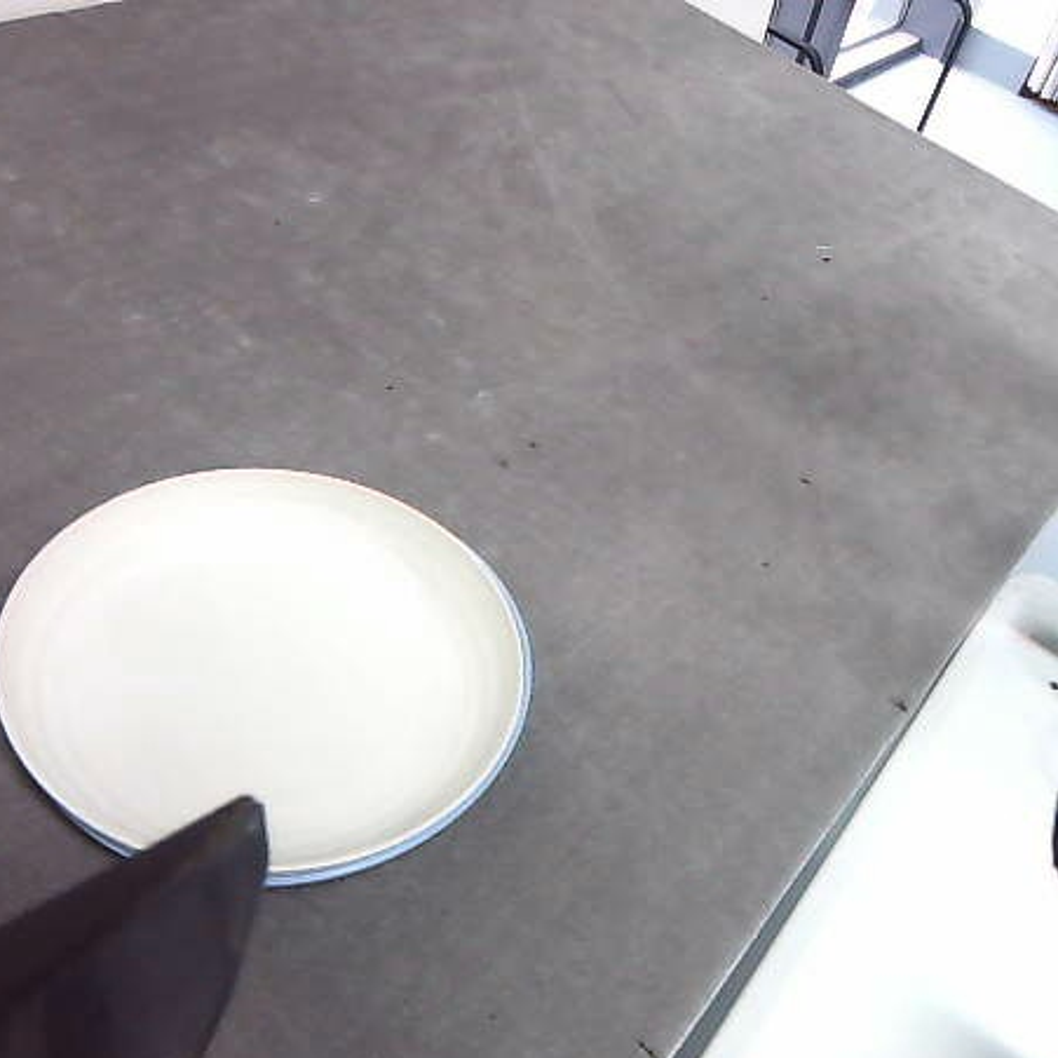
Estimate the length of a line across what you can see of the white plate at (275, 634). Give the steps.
True size ≈ 21.8 cm
Opposite edges: (0, 615), (518, 727)
Apparent size = sqrt((518 - 0)^2 + (727 - 615)^2) = 530 px
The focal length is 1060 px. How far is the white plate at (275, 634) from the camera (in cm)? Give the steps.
Depth = focal length * true size / apparent size = 1060 * 21.8 / 530 = 43.6 cm
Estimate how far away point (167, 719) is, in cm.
44.3
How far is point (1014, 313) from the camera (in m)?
0.85
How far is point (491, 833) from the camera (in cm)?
44.6
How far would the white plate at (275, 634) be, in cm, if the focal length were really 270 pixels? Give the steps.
Depth = focal length * true size / apparent size = 270 * 21.8 / 530 = 11.1 cm
